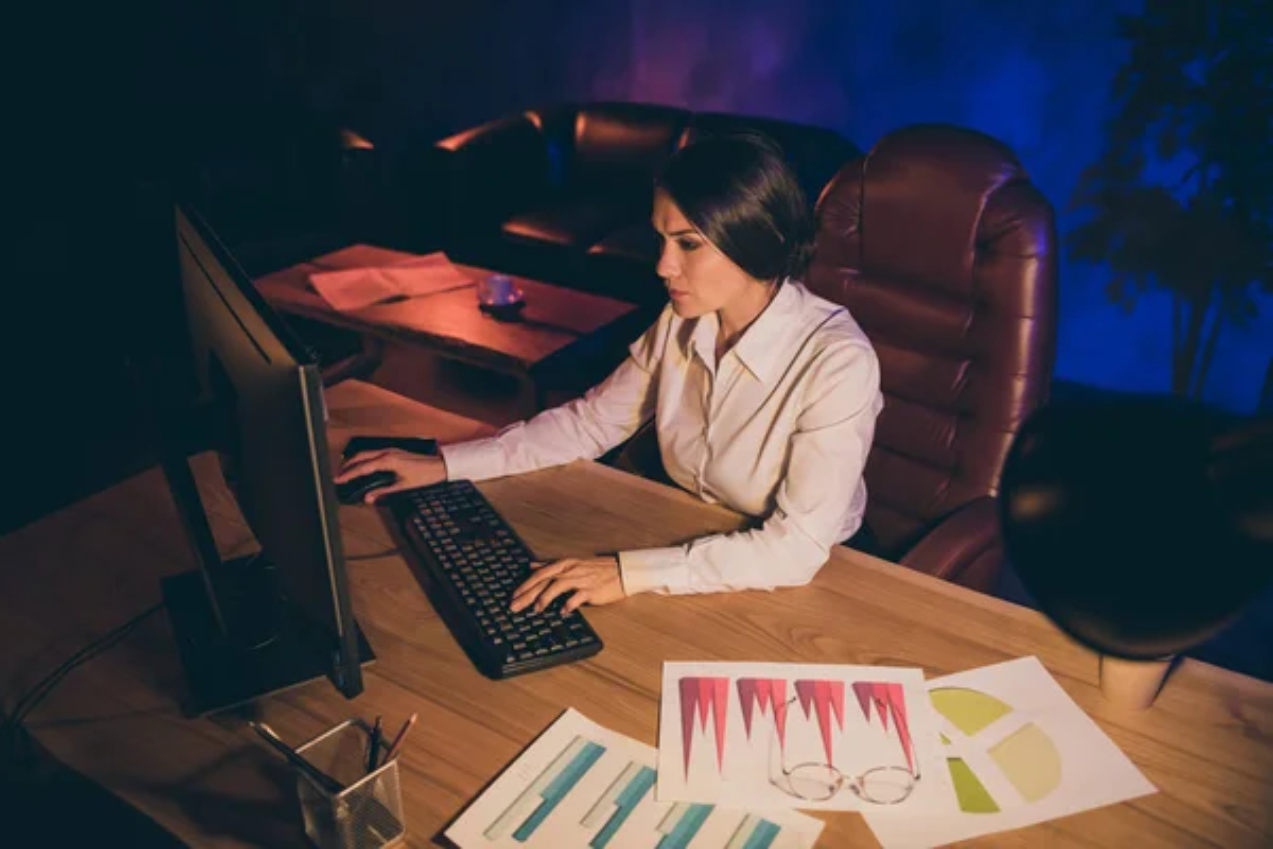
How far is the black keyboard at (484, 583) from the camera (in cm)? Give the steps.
Opposite edges: (416, 489), (550, 666)
Physical span parallel to the image plane ≈ 28.9 cm
Apparent span = √((550 − 416)² + (666 − 489)²) = 222 px
Focal length ≈ 960 px
Depth = focal length × physical span ÷ apparent span = 960 × 28.9 ÷ 222 = 125.0 cm
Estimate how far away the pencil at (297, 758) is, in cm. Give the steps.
Opposite edges: (249, 723), (338, 793)
Physical span parallel to the image plane ≈ 10.4 cm
Apparent span = √((338 − 249)² + (793 − 723)²) = 113 px
Depth = focal length × physical span ÷ apparent span = 960 × 10.4 ÷ 113 = 88.4 cm
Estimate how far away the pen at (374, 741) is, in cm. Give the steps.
Opposite edges: (377, 716), (372, 771)
Physical span parallel to the image plane ≈ 5.4 cm
Apparent span = √((377 − 372)² + (771 − 716)²) = 55 px
Depth = focal length × physical span ÷ apparent span = 960 × 5.4 ÷ 55 = 94.3 cm
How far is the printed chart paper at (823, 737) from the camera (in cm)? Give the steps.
Opposite edges: (657, 740), (943, 750)
Physical span parallel to the image plane ≈ 30.5 cm
Apparent span = √((943 − 657)² + (750 − 740)²) = 286 px
Depth = focal length × physical span ÷ apparent span = 960 × 30.5 ÷ 286 = 102.4 cm
